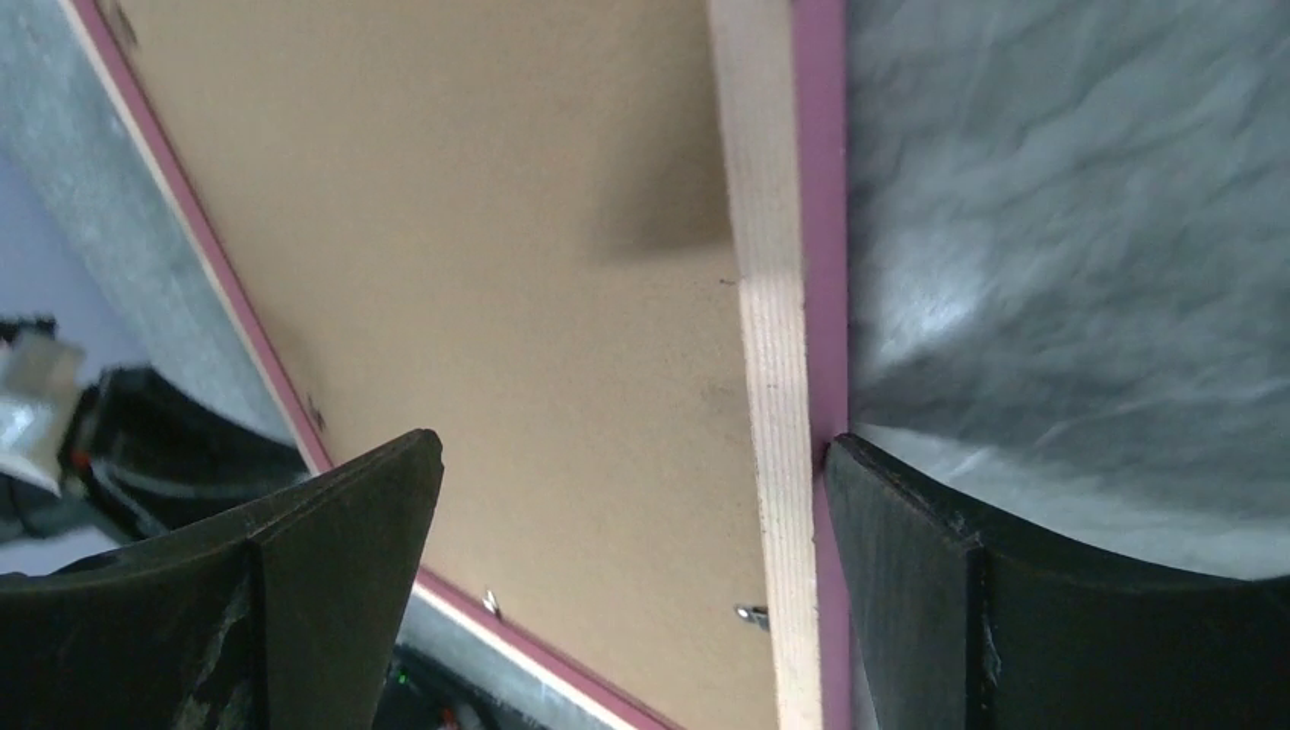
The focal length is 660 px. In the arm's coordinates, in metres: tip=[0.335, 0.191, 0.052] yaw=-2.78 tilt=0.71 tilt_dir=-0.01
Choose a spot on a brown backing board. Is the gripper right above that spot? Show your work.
Brown backing board: at (449, 155)
Spot straight below the gripper: (718, 372)
Offset right in the image ≈ -0.097 m
Offset up in the image ≈ 0.039 m
Image right, in the arm's axes = (cos(yaw), sin(yaw)) = (cos(-2.78), sin(-2.78)) = (-0.935, -0.354)
Image up, in the arm's axes = (-sin(yaw), cos(yaw)) = (0.354, -0.935)
Move = offset right × image right + offset up × image up = -0.097 × (-0.935, -0.354) + 0.039 × (0.354, -0.935) = (0.105, -0.002) m
New position = tip + move = (0.335, 0.191) + (0.105, -0.002) = (0.440, 0.189) m
Distance to move = √(0.105² + (-0.002)²) = 0.105 m
Lined up (within 0.02 m)? 0.105 ≥ 0.02, so no
